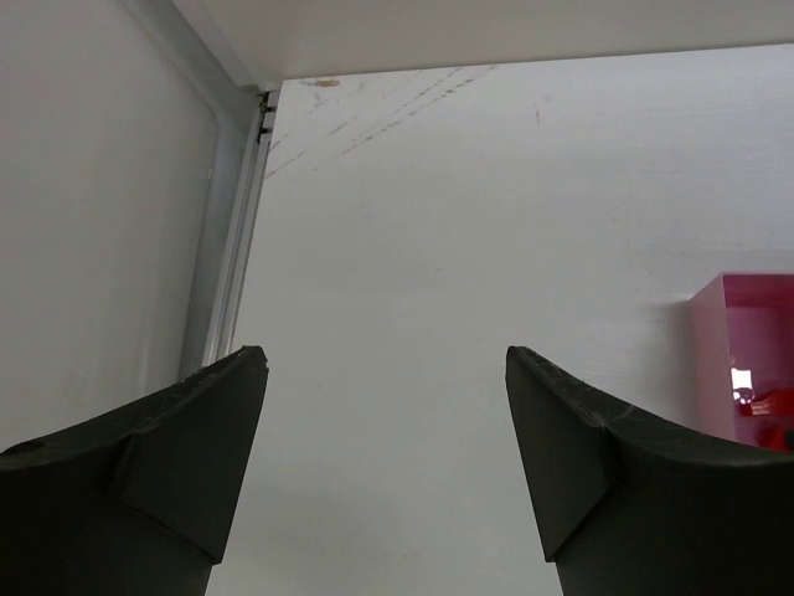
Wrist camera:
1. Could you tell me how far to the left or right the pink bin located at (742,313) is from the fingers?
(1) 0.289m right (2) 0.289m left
(1)
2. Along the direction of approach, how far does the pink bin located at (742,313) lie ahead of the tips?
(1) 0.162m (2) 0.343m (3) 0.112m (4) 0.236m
(1)
